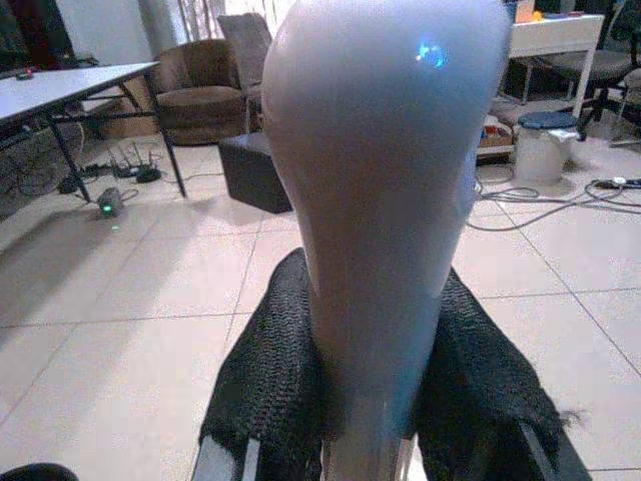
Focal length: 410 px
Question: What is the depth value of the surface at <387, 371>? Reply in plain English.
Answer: It's roughly 6.0 cm from the lens.

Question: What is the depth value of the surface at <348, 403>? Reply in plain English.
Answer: It's roughly 6.5 cm from the lens.

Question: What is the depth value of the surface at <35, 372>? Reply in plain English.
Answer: It's roughly 109.0 cm from the lens.

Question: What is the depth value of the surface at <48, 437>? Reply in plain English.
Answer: It's roughly 91.9 cm from the lens.

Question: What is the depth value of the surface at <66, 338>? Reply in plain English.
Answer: It's roughly 119.3 cm from the lens.

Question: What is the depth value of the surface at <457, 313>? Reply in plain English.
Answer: It's roughly 7.0 cm from the lens.

